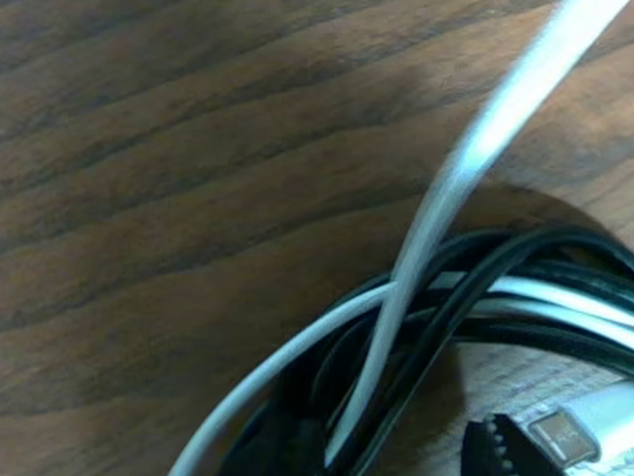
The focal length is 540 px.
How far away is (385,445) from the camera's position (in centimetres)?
10.5

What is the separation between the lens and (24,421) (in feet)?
0.371

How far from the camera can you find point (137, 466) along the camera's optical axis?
111 millimetres

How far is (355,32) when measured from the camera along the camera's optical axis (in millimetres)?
105

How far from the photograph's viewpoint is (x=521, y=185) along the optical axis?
0.102m

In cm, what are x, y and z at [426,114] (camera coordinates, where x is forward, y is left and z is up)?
(10.4, -2.2, 2.4)

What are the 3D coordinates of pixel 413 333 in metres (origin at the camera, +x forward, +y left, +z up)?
(0.100, -0.018, -0.018)

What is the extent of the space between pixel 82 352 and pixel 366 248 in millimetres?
59

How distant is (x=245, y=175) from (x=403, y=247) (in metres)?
0.034

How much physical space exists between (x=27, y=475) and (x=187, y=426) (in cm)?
3.3

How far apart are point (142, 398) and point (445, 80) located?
86 millimetres

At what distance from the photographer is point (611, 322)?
93 mm

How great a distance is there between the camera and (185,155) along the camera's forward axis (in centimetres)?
10.9

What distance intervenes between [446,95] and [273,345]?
0.059 metres

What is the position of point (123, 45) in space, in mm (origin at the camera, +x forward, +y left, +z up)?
(110, 36, 37)

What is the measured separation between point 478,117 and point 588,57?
0.025 meters

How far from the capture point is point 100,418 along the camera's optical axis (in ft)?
0.365

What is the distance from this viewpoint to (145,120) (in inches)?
4.33
